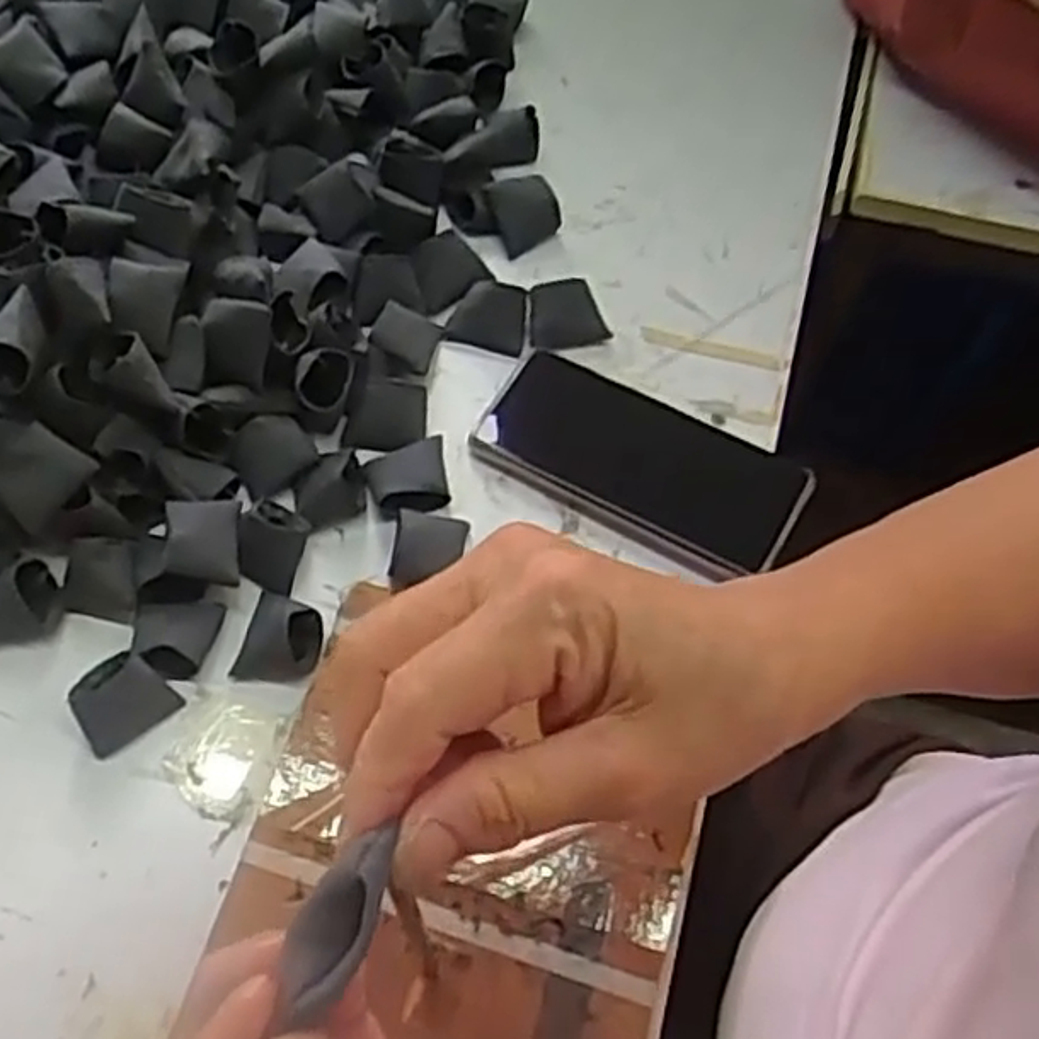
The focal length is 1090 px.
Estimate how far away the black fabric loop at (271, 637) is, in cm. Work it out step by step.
Endpoints: (276, 593), (241, 681)
Actual size ≈ 4.4 cm
Size in the image = √((276 − 241)² + (681 − 593)²) = 95 px
Depth = focal length × actual size ÷ size in the image = 1090 × 4.4 ÷ 95 = 50.5 cm
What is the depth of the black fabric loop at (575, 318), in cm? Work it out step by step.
Endpoints: (528, 334), (612, 334)
Actual size ≈ 4.6 cm
Size in the image = 612 − 528 = 84 px
Depth = focal length × actual size ÷ size in the image = 1090 × 4.6 ÷ 84 = 59.7 cm
